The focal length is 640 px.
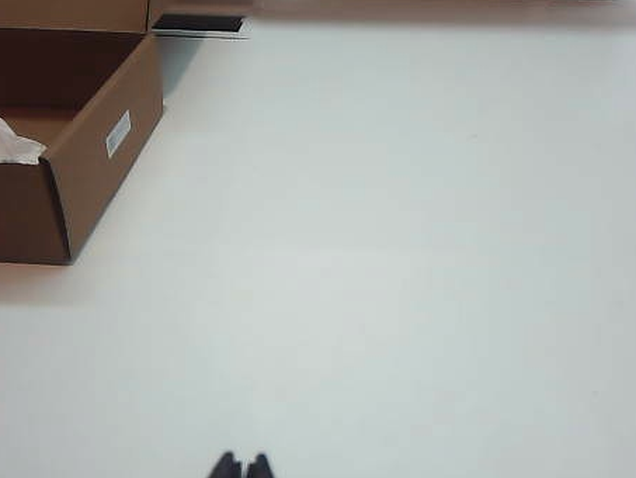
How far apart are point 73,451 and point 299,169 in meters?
0.229

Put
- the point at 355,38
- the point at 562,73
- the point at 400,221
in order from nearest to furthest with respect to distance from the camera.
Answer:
the point at 400,221
the point at 562,73
the point at 355,38

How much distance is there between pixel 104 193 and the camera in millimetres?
369

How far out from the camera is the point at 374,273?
1.089 ft

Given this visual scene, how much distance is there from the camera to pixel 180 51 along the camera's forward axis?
1.914ft

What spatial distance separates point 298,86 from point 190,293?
0.857ft

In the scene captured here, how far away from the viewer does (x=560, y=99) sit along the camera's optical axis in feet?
1.663

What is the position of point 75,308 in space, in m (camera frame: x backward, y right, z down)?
(-0.306, -0.117, 0.033)

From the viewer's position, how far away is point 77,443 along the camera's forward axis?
24.6 centimetres

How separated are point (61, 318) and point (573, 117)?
1.255 ft

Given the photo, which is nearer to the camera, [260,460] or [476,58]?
[260,460]

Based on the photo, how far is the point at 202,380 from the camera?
10.72 inches

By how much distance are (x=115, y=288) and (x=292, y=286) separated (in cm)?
8.8

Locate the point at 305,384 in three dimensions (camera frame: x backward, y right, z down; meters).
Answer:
(-0.271, -0.005, 0.062)

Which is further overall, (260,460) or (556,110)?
(556,110)

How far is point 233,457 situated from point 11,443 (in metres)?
0.087

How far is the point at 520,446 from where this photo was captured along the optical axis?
250mm

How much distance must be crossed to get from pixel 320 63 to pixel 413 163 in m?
0.184

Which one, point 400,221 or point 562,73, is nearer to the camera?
point 400,221

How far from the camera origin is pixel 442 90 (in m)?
0.519

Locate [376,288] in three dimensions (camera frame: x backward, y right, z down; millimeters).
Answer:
(-322, 30, 25)

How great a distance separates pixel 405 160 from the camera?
42.7cm

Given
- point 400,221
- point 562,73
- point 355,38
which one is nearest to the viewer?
point 400,221
